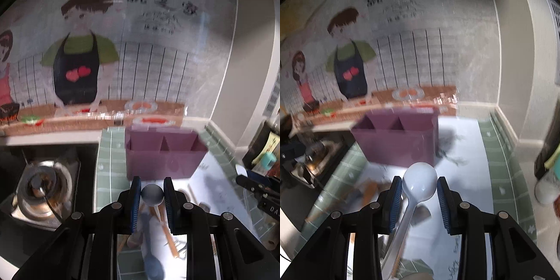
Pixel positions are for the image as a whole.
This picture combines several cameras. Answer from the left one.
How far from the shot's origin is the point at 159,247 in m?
0.193

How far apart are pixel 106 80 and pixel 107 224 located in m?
0.415

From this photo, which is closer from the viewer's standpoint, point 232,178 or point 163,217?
point 163,217

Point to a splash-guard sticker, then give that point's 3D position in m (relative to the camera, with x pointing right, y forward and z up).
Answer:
[76,69], at (-0.209, 0.344, 0.226)

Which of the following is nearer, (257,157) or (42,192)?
(42,192)

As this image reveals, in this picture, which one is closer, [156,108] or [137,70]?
[137,70]

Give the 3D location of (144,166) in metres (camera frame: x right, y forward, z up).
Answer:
(0.011, 0.293, -0.058)

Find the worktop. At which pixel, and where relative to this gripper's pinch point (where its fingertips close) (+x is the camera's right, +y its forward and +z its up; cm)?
(110,164), offset (-9.3, 22.7, -2.5)

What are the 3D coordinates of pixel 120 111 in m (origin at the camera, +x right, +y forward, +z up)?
(-0.072, 0.463, 0.103)

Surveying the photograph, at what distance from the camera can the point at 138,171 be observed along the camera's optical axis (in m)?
0.305

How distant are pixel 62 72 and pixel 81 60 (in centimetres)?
7.7

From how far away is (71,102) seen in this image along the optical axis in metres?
0.412

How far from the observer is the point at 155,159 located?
27.9 centimetres

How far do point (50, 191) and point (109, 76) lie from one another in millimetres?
361

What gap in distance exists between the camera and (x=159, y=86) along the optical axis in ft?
1.393

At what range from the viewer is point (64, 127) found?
0.449m

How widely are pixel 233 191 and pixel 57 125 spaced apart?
2.105 ft

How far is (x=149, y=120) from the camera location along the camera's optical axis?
490 millimetres

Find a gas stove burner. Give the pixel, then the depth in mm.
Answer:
(41, 189), 228 mm

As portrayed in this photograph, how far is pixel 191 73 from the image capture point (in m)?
0.401
